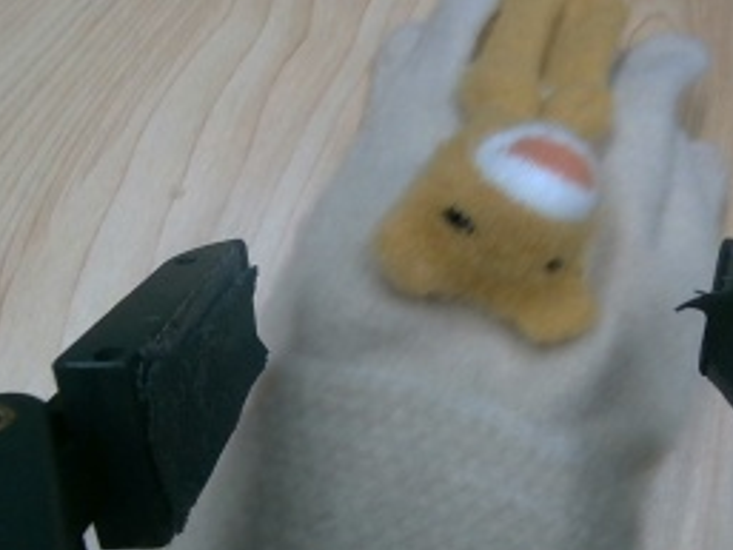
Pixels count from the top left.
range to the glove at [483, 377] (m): 0.10
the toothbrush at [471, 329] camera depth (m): not in view
